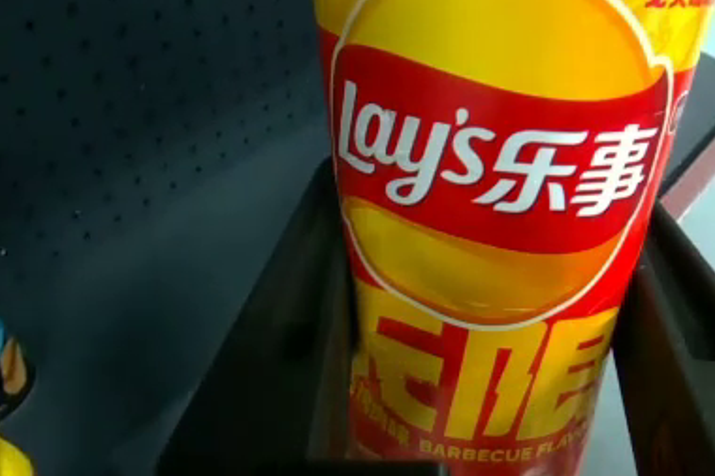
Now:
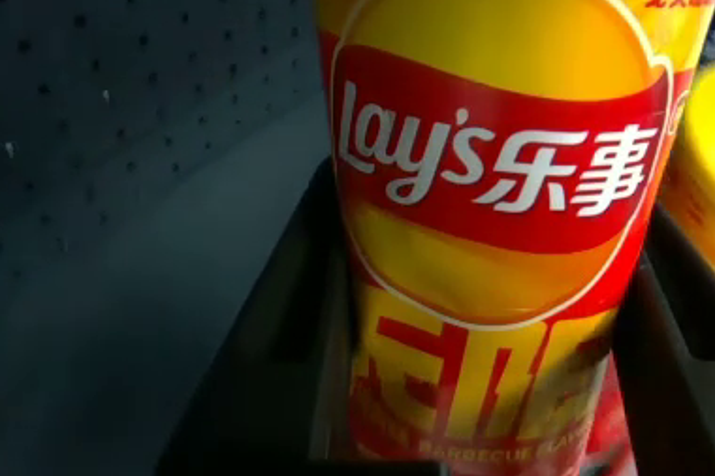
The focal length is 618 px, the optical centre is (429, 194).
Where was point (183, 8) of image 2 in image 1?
[204, 51]
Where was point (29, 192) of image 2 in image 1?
[98, 173]
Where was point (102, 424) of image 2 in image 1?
[138, 329]
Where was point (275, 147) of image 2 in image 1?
[274, 154]
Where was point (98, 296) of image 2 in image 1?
[141, 249]
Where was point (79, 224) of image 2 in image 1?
[130, 200]
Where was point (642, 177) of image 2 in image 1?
on the gripper
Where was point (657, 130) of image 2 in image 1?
on the gripper
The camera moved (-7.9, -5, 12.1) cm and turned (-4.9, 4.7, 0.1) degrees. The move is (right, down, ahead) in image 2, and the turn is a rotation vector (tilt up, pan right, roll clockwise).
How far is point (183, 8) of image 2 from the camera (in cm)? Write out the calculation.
Same point in image 1: (204, 51)
Lens distortion: small
Without the rotation = (204, 51) rotated by (4.9, -4.7, -0.1) degrees = (138, -12)
Parallax in x = 138 - 183 = -45 px
Pixels from centre = 138 - 429 = -291 px
Depth = (focal length * move right - pixels from centre * move ahead) / parallax = (618 * (-7.9) - (-291) * 12.1) / (-45) = (-4882.2 - (-3521.1)) / (-45) = -1361.1 / (-45) = 30.2 cm
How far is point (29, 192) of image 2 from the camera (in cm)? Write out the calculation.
Same point in image 1: (98, 173)
Lens distortion: small
Without the rotation = (98, 173) rotated by (4.9, -4.7, -0.1) degrees = (27, 118)
Parallax in y = 118 - 192 = -74 px
Pixels from centre = 118 - 194 = -76 px
Depth = (focal length * move down - pixels from centre * move ahead) / parallax = (618 * (-5) - (-76) * 12.1) / (-74) = (-3090 - (-919.6)) / (-74) = -2170.4 / (-74) = 29.3 cm
